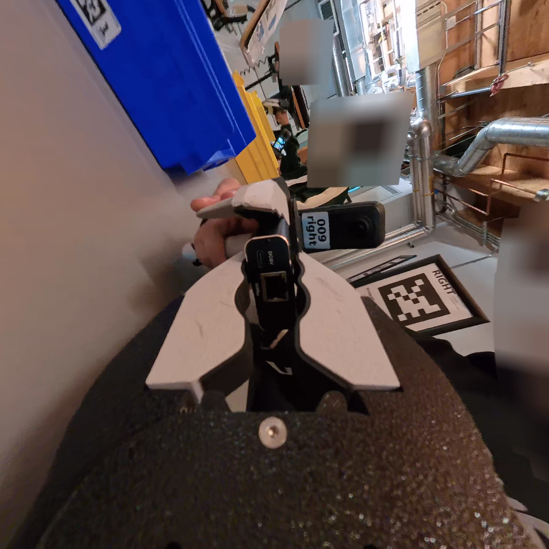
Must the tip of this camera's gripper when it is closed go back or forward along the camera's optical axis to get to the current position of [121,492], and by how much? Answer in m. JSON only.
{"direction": "back", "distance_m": 0.102}

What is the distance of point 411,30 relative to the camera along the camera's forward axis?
2642mm

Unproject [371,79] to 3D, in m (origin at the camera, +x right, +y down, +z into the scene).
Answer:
(1.854, -3.717, 4.387)

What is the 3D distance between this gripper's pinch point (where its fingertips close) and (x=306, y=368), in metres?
0.083

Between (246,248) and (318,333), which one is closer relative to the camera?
(318,333)

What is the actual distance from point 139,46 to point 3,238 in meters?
0.224

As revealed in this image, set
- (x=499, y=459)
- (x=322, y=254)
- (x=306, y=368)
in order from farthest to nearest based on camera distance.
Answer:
1. (x=322, y=254)
2. (x=499, y=459)
3. (x=306, y=368)

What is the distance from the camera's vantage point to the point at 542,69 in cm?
198.0

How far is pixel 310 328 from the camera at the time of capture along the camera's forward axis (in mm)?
78

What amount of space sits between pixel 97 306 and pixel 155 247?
0.279 ft

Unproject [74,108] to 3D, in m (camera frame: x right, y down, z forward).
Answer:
(-0.165, -0.137, 0.190)

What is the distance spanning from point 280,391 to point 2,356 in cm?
29.8

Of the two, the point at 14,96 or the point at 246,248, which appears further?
the point at 14,96

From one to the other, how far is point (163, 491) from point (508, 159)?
4328 mm

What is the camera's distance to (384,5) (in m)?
3.708

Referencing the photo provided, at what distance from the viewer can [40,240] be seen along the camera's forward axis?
0.437ft

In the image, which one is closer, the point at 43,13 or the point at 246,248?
the point at 246,248

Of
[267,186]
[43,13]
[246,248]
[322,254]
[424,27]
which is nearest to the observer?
[246,248]

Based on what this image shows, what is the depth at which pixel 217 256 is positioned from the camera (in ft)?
0.670

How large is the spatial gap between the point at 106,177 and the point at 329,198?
96.4 cm

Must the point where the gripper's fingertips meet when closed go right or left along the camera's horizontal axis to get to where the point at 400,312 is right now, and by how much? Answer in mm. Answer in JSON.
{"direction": "right", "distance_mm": 400}

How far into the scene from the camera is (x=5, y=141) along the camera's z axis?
0.442 feet

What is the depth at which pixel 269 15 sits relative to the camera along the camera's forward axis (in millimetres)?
873

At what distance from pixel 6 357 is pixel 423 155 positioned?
4.022m

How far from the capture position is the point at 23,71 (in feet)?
0.526

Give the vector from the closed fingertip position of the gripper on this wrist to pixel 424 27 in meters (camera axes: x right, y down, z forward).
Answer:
(1.658, -2.716, 2.403)

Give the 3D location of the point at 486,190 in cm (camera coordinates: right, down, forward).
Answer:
(258.4, -103.0, 280.7)
